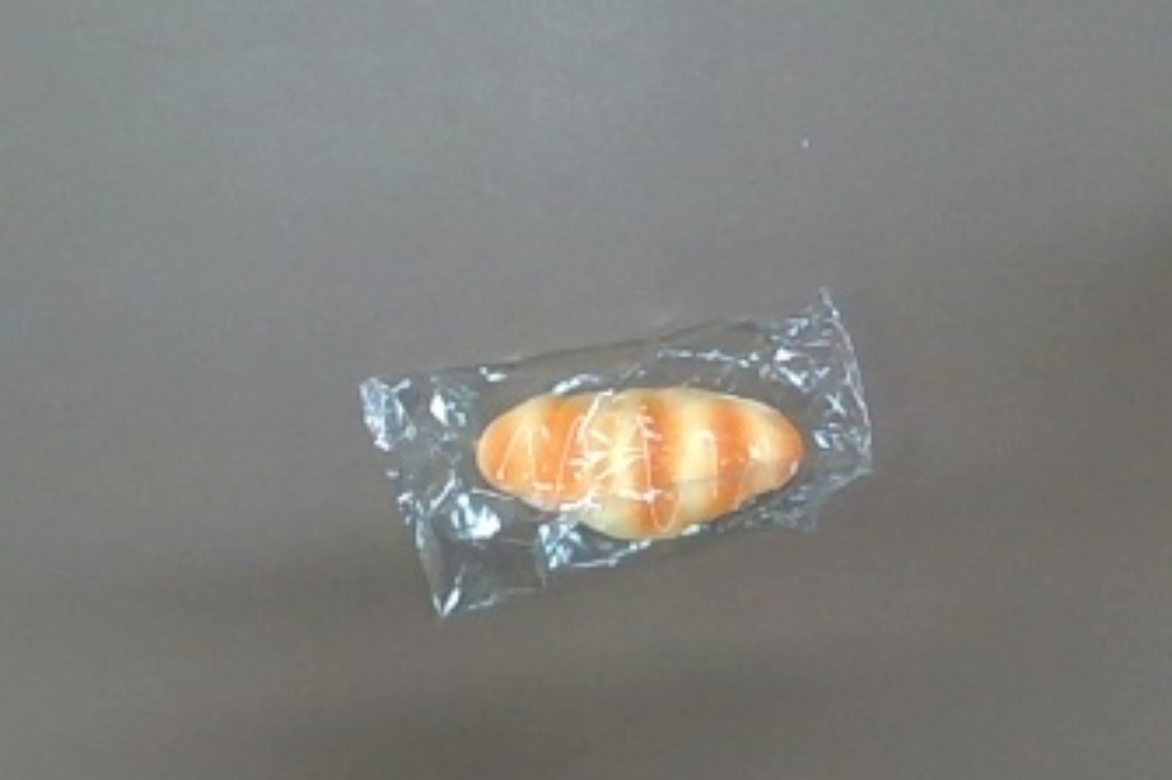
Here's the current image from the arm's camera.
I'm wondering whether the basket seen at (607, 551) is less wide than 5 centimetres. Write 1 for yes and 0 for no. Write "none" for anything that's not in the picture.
none
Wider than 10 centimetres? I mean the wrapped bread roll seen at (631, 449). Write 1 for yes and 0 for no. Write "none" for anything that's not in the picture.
0
